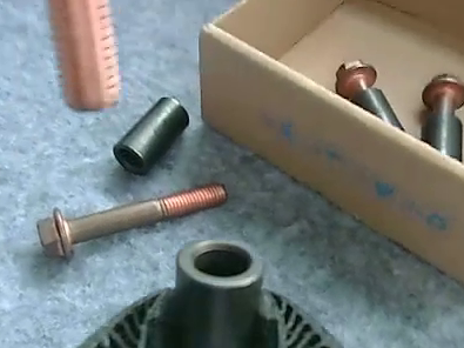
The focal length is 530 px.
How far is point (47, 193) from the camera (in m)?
0.22
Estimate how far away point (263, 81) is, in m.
0.20
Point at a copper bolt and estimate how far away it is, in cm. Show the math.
Position in the image: (60, 232)
Opposite edges: (39, 236), (195, 212)
Apparent size = √((195 − 39)² + (236 − 212)²) = 158 px
True size ≈ 6.1 cm
Distance from the camera = focal length × true size / apparent size = 530 × 6.1 / 158 = 20.5 cm
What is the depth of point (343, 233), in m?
0.22
